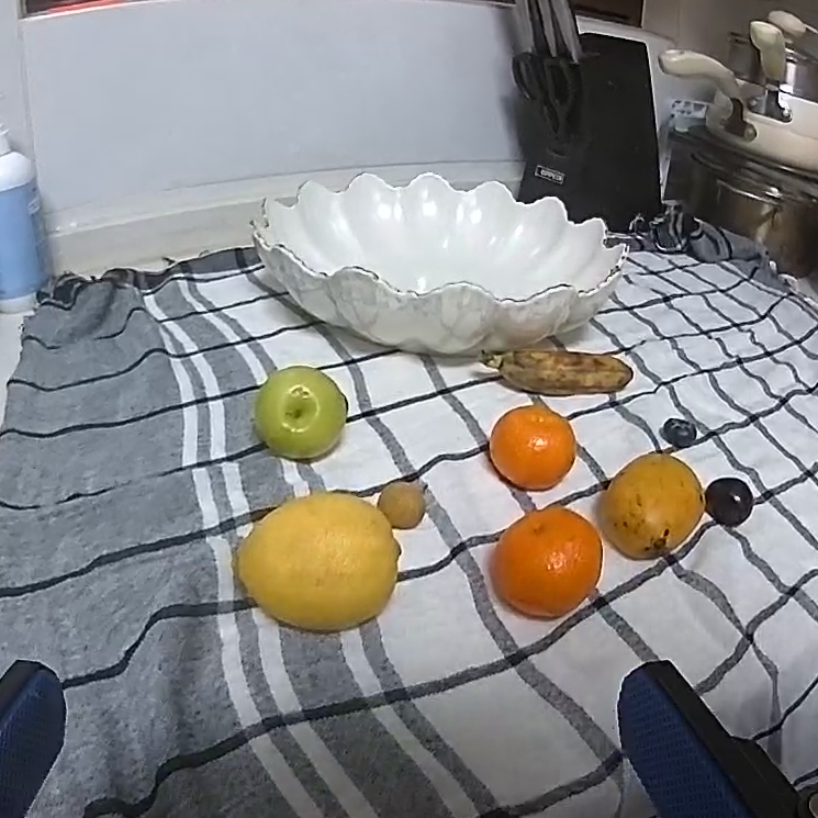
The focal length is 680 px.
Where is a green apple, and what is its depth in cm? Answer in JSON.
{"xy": [301, 412], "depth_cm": 34.4}
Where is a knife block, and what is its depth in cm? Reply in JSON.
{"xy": [592, 135], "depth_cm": 58.7}
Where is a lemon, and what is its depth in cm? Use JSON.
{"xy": [320, 560], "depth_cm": 25.0}
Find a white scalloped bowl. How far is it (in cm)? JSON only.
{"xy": [438, 256], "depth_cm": 57.8}
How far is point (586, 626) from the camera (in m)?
0.28
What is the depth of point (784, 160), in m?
0.58
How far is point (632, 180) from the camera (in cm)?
64.1
